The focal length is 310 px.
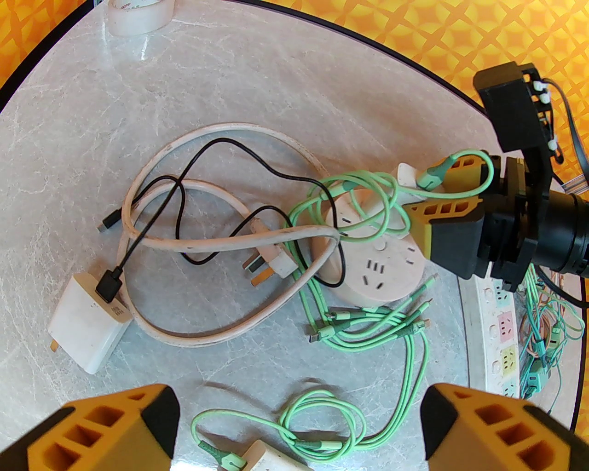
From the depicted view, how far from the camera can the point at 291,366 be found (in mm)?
232

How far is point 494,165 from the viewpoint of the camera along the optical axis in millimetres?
176

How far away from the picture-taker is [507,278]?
166 mm

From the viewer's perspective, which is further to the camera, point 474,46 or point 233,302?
point 474,46

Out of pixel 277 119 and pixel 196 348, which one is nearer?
pixel 196 348

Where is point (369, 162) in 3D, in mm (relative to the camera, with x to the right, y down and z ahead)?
(84, -90, 316)

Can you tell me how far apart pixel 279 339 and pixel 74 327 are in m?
0.16

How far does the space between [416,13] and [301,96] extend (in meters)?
0.28

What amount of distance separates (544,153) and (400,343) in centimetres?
20.9

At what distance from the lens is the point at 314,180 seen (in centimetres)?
28.6

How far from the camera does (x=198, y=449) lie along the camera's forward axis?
7.45 inches

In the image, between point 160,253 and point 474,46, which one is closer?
point 160,253

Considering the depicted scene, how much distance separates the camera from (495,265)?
6.72 inches

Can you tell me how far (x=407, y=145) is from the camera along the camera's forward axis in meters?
0.34

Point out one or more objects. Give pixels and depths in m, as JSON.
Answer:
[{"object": "table", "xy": [275, 92], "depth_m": 0.304}, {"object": "round socket", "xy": [377, 261], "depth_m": 0.258}]

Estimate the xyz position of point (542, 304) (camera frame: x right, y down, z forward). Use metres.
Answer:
(0.380, 0.088, 0.336)

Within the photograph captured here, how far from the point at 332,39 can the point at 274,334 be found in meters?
0.40

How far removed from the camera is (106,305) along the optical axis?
170 millimetres
